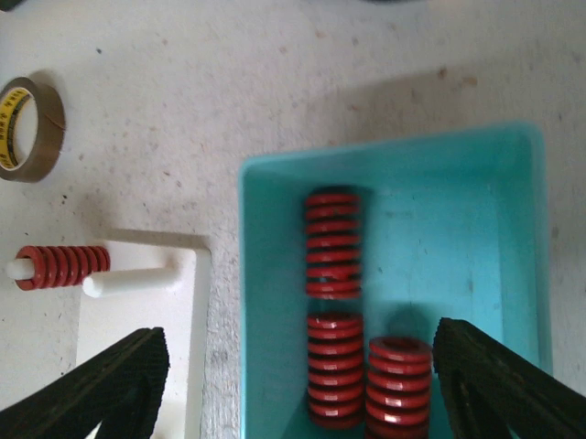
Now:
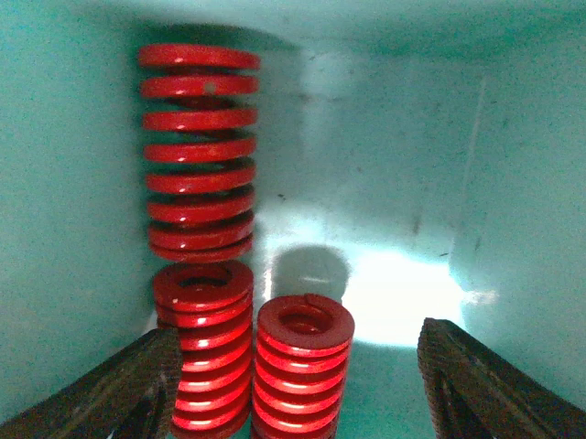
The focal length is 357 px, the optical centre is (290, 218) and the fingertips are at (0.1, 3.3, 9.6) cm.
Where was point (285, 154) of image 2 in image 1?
[380, 245]
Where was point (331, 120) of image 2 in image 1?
[405, 224]
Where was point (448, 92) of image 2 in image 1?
[472, 200]
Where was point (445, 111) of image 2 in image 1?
[473, 211]
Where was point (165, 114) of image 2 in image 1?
[315, 225]
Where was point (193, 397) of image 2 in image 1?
[327, 391]
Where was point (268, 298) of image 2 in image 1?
[376, 335]
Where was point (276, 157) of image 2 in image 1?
[375, 246]
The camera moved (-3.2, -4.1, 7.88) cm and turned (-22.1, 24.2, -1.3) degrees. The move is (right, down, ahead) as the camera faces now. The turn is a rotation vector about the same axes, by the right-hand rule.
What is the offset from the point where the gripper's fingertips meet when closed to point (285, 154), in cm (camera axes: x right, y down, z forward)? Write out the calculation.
In image 1: (380, 245)
Lens distortion: small
Corrected for the turn = (380, 245) rotated by (22.1, -24.2, 1.3) degrees = (226, 102)
Disparity in x = 226 - 285 = -59 px
Pixels from centre = 226 - 290 = -64 px
Depth = (focal length · move right - pixels from centre · move ahead) / disparity = (357 · (-3.2) - (-64) · 7.88) / (-59) = (-1142.4 - (-504.32)) / (-59) = -638.08 / (-59) = 10.8 cm
Right of the camera = (x - centre x) · depth / focal length = (285 - 290) · 10.8 / 357 = -0.2 cm
Down from the camera = (y - centre y) · depth / focal length = (154 - 218) · 10.8 / 357 = -1.9 cm
From the fingertips = (right, down, depth) - fingertips = (-0.2, -1.9, 10.8) - (0.1, 3.3, 9.6) = (-0.3, -5.2, 1.2) cm
Is that point where the fingertips would close? no
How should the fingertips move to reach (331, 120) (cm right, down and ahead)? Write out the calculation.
In image 1: (405, 224)
Lens distortion: small
Corrected for the turn = (405, 224) rotated by (22.1, -24.2, 1.3) degrees = (252, 82)
Disparity in x = 252 - 331 = -79 px
Pixels from centre = 252 - 290 = -38 px
Depth = (focal length · move right - pixels from centre · move ahead) / disparity = (357 · (-3.2) - (-38) · 7.88) / (-79) = (-1142.4 - (-299.44)) / (-79) = -842.96 / (-79) = 10.7 cm
Right of the camera = (x - centre x) · depth / focal length = (331 - 290) · 10.7 / 357 = 1.2 cm
Down from the camera = (y - centre y) · depth / focal length = (120 - 218) · 10.7 / 357 = -2.9 cm
From the fingertips = (right, down, depth) - fingertips = (1.2, -2.9, 10.7) - (0.1, 3.3, 9.6) = (1.1, -6.2, 1.1) cm
Is that point where the fingertips would close? no
